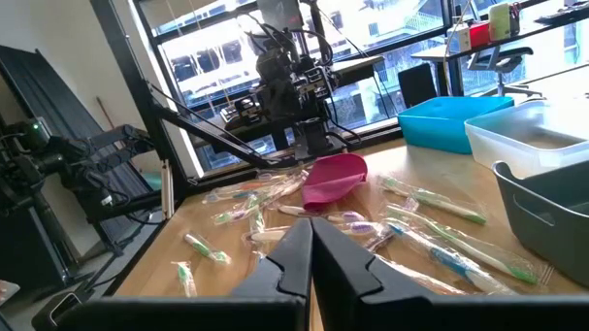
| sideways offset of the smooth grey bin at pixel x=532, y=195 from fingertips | right 7.9 in |
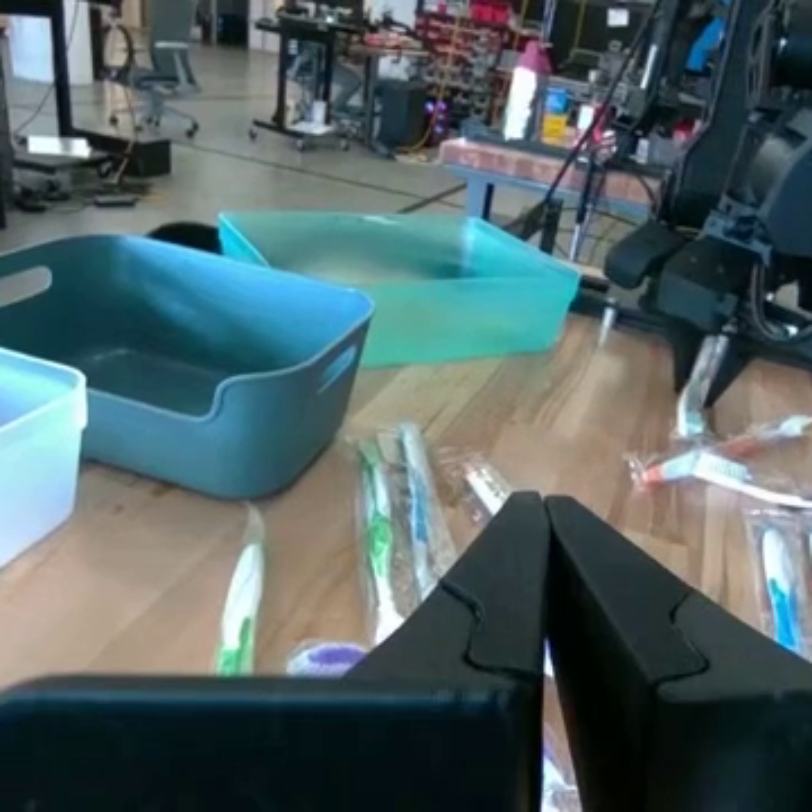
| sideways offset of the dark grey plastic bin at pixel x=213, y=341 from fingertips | left 7.1 in |
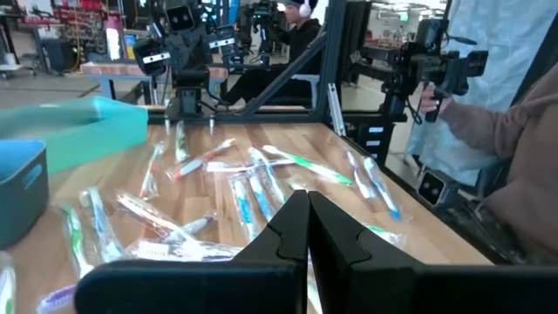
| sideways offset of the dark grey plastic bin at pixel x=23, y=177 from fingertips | left 11.7 in |
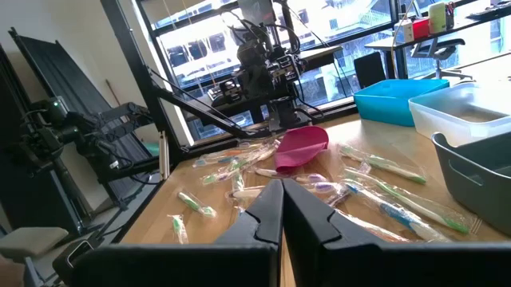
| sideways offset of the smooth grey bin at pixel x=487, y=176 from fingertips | right 8.0 in |
